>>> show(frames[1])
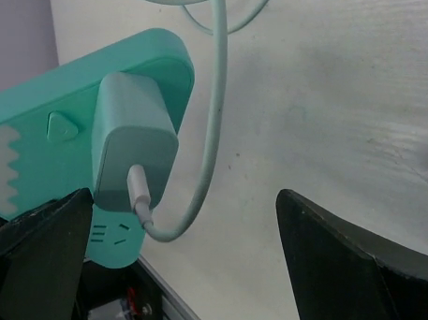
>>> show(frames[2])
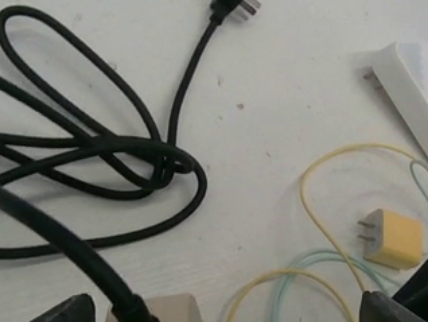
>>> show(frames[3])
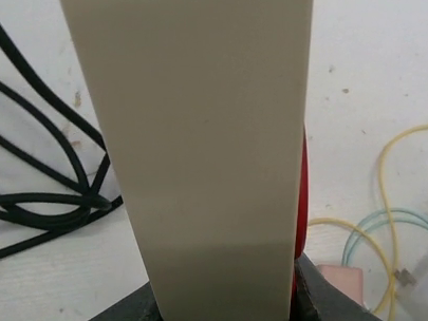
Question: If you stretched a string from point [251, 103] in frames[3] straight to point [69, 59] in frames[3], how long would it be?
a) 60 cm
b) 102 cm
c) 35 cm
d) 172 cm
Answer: c

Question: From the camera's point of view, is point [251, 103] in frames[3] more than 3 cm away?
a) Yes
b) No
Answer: a

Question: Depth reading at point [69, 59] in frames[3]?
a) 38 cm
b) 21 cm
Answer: a

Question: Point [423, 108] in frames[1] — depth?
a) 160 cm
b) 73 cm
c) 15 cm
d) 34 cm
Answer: c

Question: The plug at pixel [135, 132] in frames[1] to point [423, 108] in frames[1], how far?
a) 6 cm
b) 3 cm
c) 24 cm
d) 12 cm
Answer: d

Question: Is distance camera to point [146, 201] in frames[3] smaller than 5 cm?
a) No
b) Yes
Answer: a

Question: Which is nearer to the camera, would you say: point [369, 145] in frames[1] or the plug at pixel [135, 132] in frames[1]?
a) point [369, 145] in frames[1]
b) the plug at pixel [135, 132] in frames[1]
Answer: b

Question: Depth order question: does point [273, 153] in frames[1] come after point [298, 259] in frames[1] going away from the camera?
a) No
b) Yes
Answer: b

